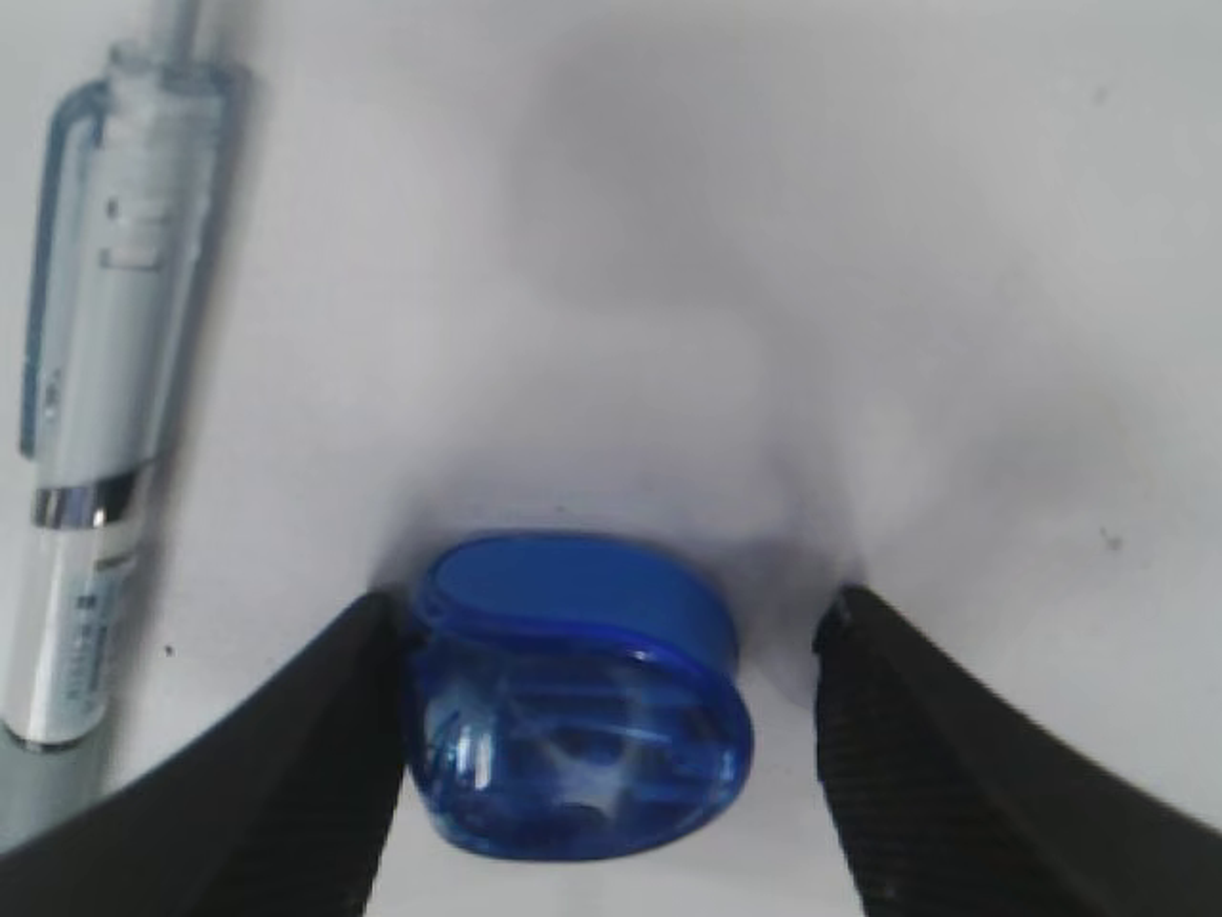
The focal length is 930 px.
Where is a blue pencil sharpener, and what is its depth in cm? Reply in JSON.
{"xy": [575, 698], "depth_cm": 9.9}
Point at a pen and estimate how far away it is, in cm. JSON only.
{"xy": [96, 440], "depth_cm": 9.8}
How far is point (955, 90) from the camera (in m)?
0.090
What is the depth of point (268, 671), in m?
0.124
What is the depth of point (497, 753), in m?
0.102
